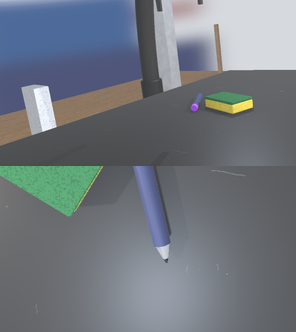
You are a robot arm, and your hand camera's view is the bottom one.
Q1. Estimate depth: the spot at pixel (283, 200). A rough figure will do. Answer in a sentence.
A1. The depth of the spot at pixel (283, 200) is 34 cm.

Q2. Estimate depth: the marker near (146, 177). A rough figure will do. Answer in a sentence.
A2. The depth of the marker near (146, 177) is 33 cm.

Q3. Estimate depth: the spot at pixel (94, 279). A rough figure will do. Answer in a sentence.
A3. The depth of the spot at pixel (94, 279) is 39 cm.

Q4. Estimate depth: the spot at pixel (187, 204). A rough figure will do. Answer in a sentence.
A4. The depth of the spot at pixel (187, 204) is 35 cm.

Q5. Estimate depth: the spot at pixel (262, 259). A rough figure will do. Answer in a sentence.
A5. The depth of the spot at pixel (262, 259) is 37 cm.

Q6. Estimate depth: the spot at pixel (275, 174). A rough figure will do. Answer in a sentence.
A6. The depth of the spot at pixel (275, 174) is 33 cm.

